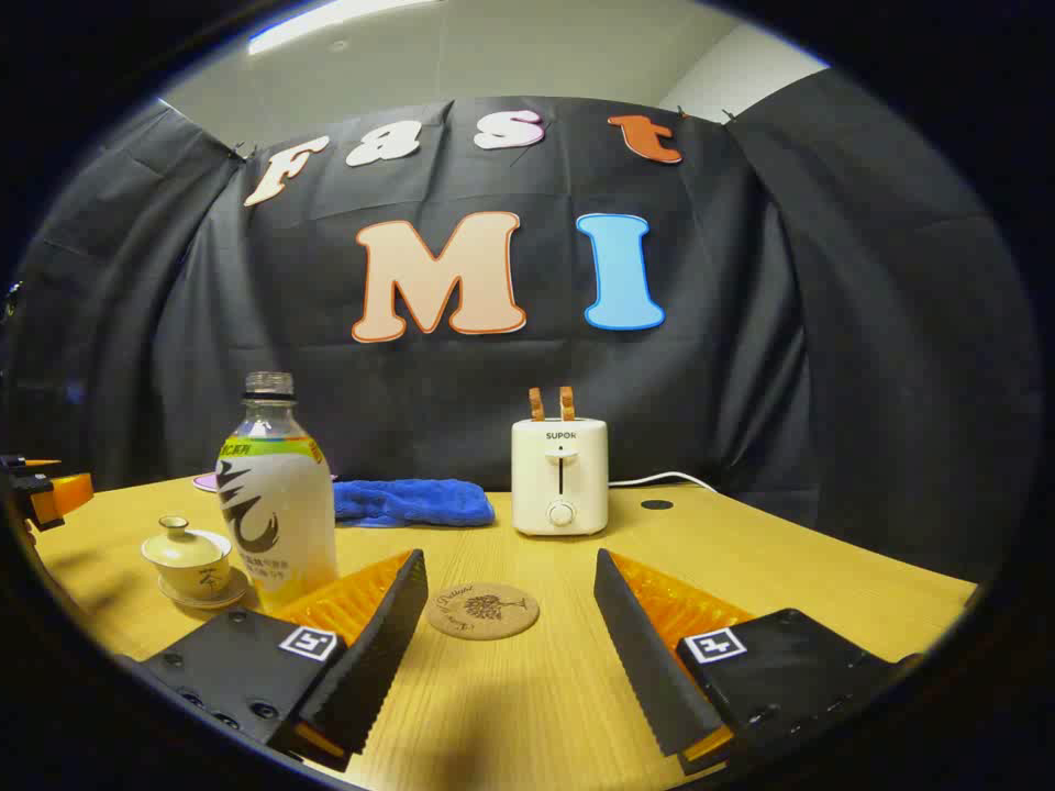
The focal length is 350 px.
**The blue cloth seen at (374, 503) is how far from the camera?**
0.569 m

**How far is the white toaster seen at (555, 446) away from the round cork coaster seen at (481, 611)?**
0.287 m

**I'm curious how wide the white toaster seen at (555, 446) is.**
0.148 m

